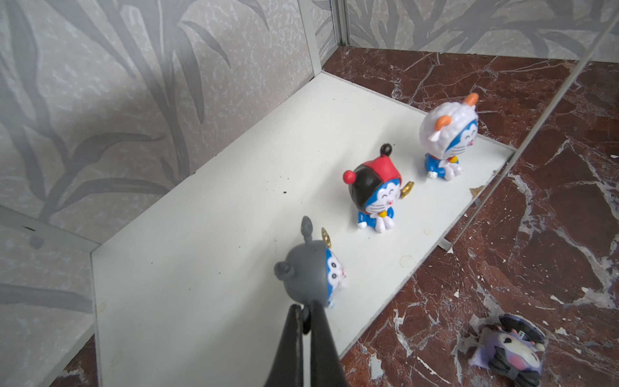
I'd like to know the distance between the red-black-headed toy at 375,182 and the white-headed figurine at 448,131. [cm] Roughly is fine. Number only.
5
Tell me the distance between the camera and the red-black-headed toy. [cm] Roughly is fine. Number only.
11
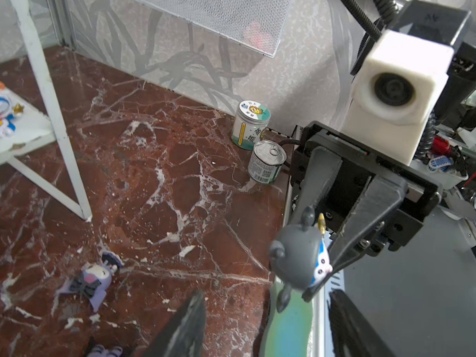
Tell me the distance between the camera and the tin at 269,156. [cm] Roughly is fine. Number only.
51
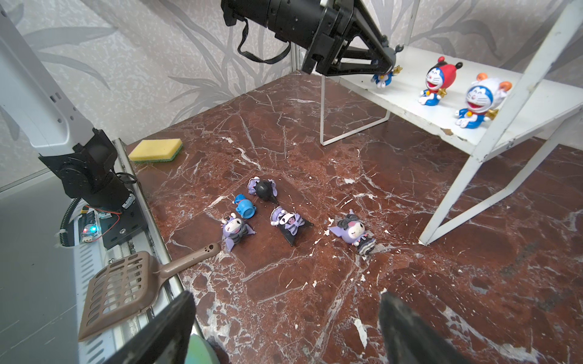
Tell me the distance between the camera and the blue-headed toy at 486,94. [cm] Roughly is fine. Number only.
20
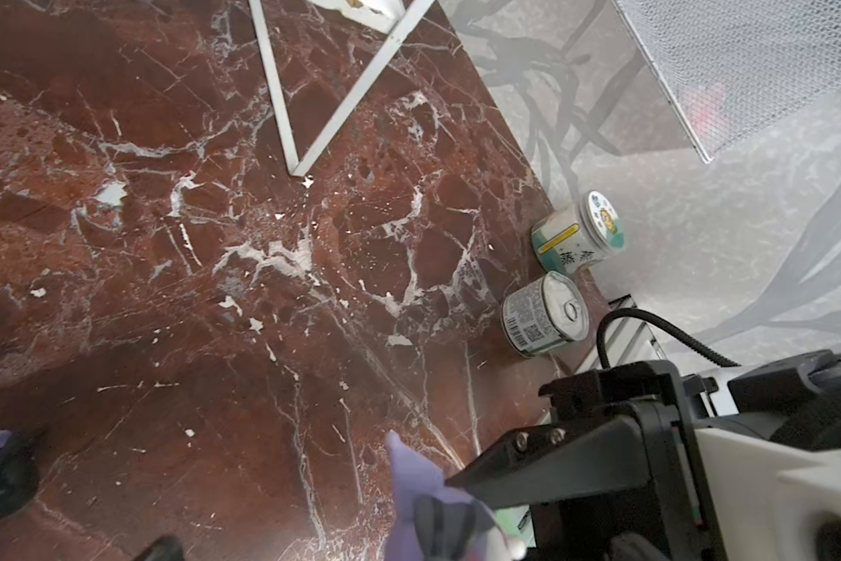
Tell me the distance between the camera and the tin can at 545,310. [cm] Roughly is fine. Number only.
46
